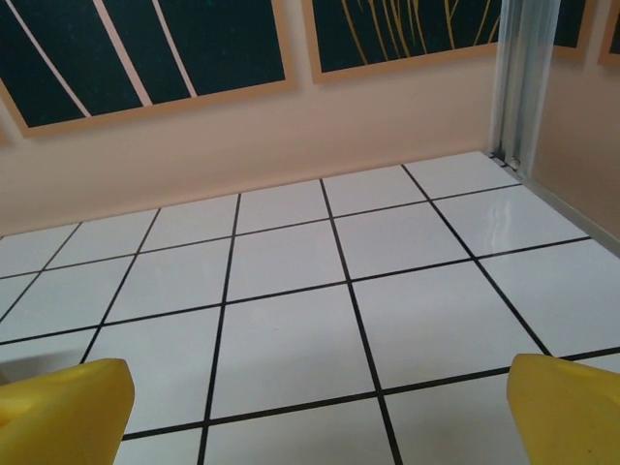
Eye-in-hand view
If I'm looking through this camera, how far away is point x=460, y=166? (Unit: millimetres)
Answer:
That's 437 mm.
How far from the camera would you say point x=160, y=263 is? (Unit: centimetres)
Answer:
Maybe 36.3 cm.
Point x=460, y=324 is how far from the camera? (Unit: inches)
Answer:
Approximately 9.7 in.
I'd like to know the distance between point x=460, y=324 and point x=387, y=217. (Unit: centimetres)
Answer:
Looks like 14.6 cm.
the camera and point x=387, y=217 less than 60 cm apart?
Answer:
yes
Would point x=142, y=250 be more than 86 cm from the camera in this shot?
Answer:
no
